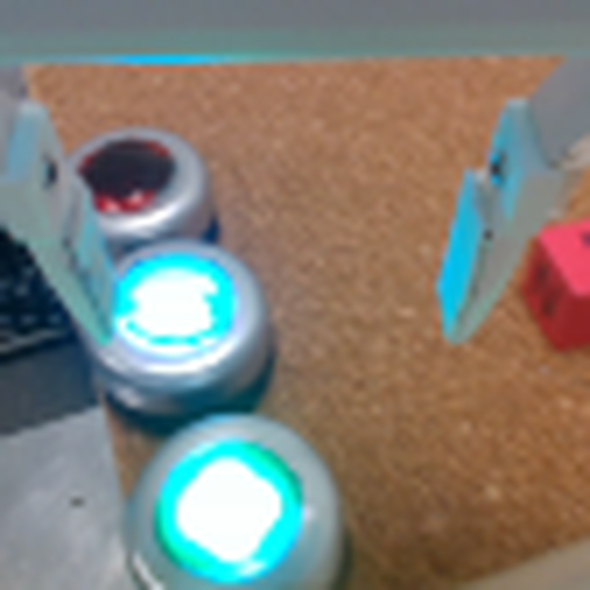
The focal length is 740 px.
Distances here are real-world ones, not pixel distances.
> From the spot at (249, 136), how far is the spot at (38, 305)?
1.640 meters
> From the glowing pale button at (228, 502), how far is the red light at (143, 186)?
0.142 meters
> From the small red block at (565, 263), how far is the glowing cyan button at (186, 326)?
0.145 meters
